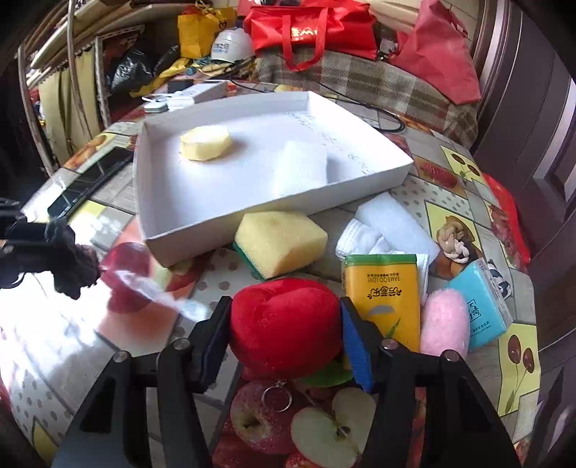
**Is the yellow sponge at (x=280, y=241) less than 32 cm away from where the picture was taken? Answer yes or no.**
yes

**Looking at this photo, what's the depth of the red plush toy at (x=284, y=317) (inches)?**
3.7 in

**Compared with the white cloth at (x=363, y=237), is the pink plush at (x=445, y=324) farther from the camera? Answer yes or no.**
no

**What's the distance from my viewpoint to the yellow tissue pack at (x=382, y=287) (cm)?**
12.4 cm

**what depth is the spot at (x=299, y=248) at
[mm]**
150 mm

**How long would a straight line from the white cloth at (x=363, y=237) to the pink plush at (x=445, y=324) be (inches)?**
3.5 in

